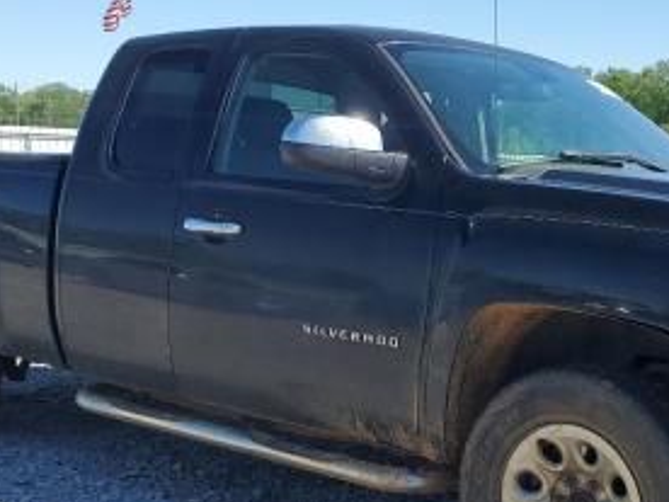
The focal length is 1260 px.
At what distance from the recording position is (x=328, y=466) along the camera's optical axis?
4426 mm

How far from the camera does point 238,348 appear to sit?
15.9 feet

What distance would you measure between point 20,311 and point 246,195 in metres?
1.55

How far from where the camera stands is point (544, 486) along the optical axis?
3931mm

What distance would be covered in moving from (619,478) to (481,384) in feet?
2.18

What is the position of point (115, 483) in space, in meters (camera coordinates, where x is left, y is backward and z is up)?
(0.99, -5.69, -1.05)

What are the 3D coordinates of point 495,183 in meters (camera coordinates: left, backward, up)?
(-0.53, -4.16, 0.22)

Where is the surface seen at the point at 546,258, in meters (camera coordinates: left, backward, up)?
(-0.66, -3.90, -0.02)

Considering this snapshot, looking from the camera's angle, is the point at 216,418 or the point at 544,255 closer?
the point at 544,255

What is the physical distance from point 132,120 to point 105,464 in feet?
5.48

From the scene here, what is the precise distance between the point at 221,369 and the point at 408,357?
0.97 metres

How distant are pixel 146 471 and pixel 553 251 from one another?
9.04 feet

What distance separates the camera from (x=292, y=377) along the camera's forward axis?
4.65 meters

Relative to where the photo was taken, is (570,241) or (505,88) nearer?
(570,241)

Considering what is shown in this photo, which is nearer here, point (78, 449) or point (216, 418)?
point (216, 418)

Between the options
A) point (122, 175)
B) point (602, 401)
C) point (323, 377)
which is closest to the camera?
point (602, 401)

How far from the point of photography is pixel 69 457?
6.20 m

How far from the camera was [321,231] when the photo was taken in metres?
4.58

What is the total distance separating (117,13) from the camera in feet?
89.9

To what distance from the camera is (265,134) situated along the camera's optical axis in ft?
16.6

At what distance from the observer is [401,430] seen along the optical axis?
4339mm

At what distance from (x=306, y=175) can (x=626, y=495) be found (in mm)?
1743

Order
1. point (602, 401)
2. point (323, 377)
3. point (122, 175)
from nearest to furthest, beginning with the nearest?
1. point (602, 401)
2. point (323, 377)
3. point (122, 175)
